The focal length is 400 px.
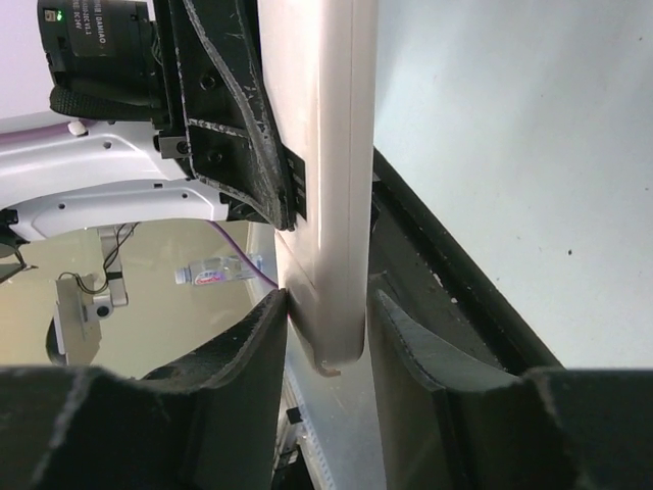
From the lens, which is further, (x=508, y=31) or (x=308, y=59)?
(x=508, y=31)

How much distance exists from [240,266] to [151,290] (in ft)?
1.21

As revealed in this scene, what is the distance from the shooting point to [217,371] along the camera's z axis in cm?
7.2

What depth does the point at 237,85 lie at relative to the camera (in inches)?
4.89

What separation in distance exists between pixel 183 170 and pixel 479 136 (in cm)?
22.9

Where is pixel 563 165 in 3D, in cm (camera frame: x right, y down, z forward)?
(14.2, -5.0, 24.1)

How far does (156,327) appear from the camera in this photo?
1.10 m

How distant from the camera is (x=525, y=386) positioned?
0.03 m

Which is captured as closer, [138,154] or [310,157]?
[310,157]

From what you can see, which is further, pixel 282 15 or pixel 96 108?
pixel 96 108

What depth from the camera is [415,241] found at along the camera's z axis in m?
0.39

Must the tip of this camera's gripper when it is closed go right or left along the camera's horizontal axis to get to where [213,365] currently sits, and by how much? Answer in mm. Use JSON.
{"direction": "left", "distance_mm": 21}

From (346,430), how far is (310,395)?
0.485 ft

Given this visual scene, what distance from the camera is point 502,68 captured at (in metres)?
0.27

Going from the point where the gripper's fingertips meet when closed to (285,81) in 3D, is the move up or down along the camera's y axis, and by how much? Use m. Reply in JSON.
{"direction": "up", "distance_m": 0.061}

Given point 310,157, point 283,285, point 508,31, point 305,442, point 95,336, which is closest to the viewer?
point 310,157

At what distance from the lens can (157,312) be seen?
1095 millimetres

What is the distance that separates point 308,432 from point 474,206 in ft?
1.92

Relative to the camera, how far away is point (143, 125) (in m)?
0.29

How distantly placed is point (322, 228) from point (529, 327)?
0.785ft

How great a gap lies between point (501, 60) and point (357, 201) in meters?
0.24

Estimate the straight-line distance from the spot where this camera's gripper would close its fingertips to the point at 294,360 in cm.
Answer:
67.6

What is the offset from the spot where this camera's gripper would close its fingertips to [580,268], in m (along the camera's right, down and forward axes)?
(0.152, -0.004, 0.090)

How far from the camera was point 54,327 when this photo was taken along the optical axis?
2.118ft

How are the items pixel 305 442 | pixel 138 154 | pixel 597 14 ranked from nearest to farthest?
pixel 597 14 → pixel 138 154 → pixel 305 442

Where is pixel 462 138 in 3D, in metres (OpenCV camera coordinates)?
(0.104, -0.087, 0.315)

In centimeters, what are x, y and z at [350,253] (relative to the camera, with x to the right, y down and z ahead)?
(0.5, 0.2, 10.5)
